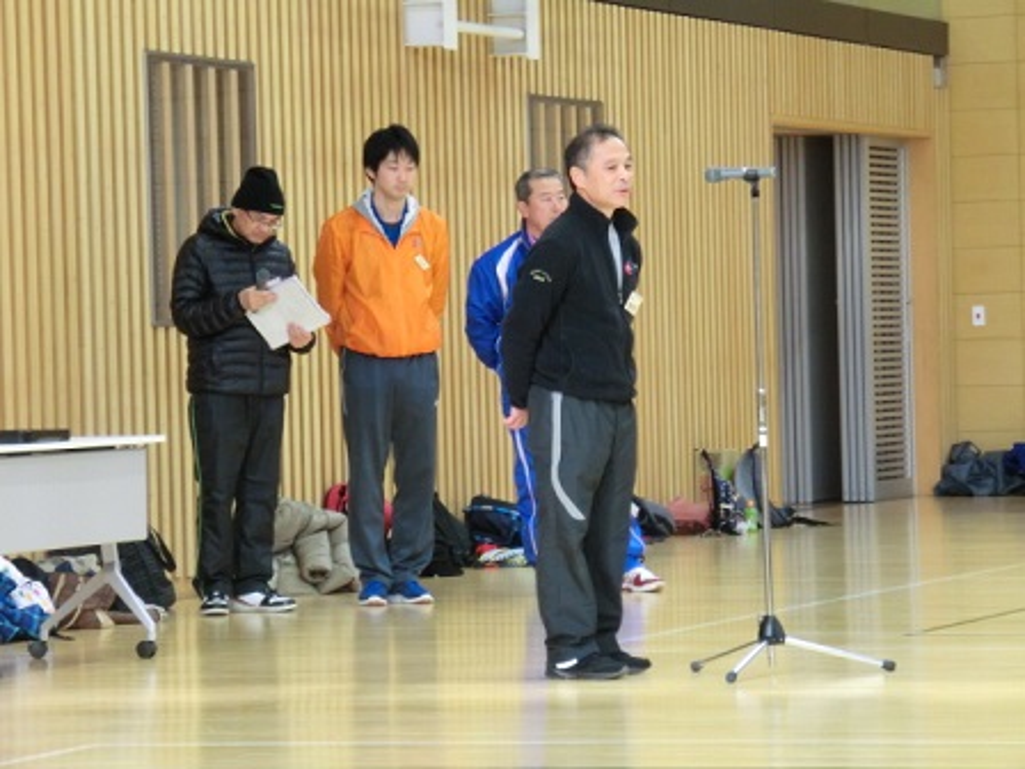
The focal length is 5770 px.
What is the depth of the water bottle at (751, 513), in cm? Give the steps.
Endpoints: (750, 499), (752, 531)
Actual span ≈ 16.9 cm
Span in pixels = √((752 − 750)² + (531 − 499)²) = 32 px
Distance = focal length × actual span ÷ span in pixels = 5770 × 16.9 ÷ 32 = 3047.3 cm
